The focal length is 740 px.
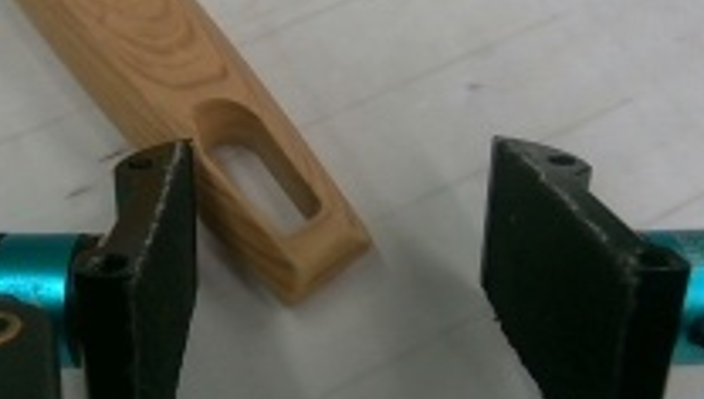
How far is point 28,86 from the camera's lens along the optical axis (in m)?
0.118

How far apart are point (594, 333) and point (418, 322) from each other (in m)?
0.038

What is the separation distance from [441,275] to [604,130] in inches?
1.52

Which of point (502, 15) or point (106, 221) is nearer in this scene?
point (106, 221)

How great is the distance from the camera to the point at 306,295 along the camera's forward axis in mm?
107

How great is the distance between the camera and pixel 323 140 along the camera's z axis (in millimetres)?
120

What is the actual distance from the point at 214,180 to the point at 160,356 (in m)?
0.026

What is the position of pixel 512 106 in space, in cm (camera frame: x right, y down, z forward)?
(2.6, -1.6, 12.6)

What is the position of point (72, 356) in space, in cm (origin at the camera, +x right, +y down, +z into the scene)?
(-2.6, 1.5, 6.8)

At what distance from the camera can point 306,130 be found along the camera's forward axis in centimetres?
12.0

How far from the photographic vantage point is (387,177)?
0.118 m

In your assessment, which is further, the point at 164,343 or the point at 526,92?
the point at 526,92

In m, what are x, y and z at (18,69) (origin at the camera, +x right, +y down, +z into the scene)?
(-0.057, -0.022, 0.119)

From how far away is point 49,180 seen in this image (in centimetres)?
11.2

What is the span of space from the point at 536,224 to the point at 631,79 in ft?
0.196

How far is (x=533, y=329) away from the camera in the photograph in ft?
0.281

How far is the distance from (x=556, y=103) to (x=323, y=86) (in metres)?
0.039

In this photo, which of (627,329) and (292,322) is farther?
(292,322)

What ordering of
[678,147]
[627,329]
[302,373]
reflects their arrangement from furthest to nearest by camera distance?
[678,147] → [302,373] → [627,329]

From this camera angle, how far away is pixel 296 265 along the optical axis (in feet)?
0.338

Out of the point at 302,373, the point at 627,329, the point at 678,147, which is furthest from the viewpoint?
the point at 678,147

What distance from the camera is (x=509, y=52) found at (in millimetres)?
131

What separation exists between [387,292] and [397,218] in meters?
0.012
